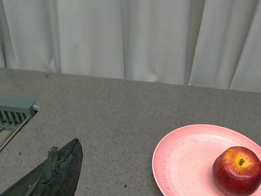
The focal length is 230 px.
Getting the fingertips onto the plate at column 185, row 164 requires moving 4.8 centimetres right, 26.3 centimetres down and 25.5 centimetres forward.
In the camera picture, the jaws need to travel toward the apple at column 237, row 172 by going down.
In camera coordinates, the apple at column 237, row 172 has a depth of 36.1 centimetres.
